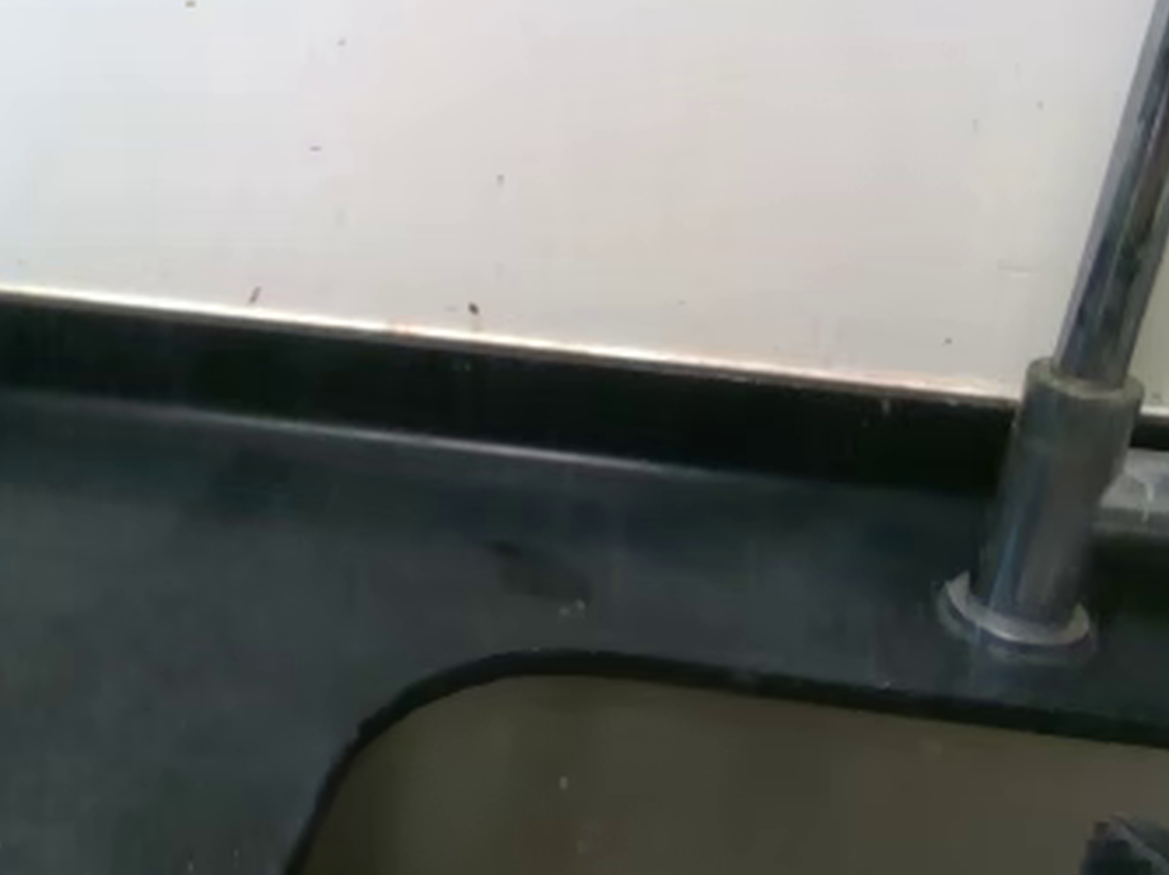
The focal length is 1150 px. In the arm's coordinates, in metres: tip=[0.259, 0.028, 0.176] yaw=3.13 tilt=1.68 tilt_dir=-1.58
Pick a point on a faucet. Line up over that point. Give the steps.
Faucet: pixel (1139, 232)
Spot straight below the gripper: below the image
Gap right in the image: about 0.169 m
Gap up in the image: about 0.275 m
Image right, in the arm's axes = (cos(yaw), sin(yaw)) = (cos(3.13), sin(3.13)) = (-1.000, 0.012)
Image up, in the arm's axes = (-sin(yaw), cos(yaw)) = (-0.012, -1.000)
Move = gap right * image right + gap up * image up = 0.169 * (-1.000, 0.012) + 0.275 * (-0.012, -1.000) = (-0.172, -0.273) m
Goal = tip + move = (0.259, 0.028) + (-0.172, -0.273) = (0.087, -0.245) m
Distance to move = sqrt((-0.172)^2 + (-0.273)^2) = 0.323 m
Lined up before the move (within 0.02 m)? 0.323 >= 0.02, so no
